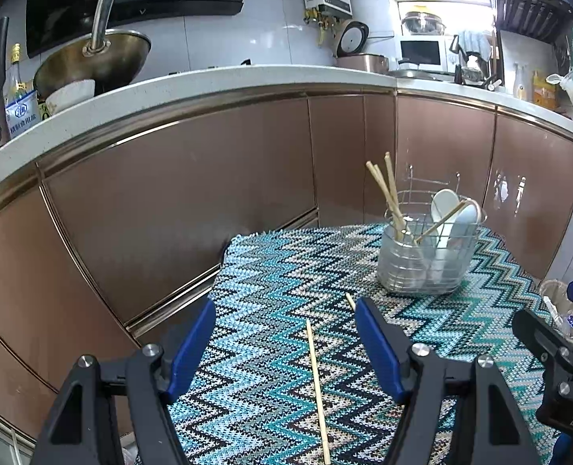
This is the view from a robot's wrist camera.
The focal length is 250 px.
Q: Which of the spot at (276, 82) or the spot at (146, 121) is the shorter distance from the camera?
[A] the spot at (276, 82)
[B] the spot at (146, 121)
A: [B]
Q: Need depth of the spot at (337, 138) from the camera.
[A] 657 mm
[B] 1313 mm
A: [A]
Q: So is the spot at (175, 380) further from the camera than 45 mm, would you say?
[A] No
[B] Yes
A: [B]
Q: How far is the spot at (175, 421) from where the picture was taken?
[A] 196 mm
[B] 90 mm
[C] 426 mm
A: [A]
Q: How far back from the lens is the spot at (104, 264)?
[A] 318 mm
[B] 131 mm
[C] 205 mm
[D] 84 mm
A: [A]
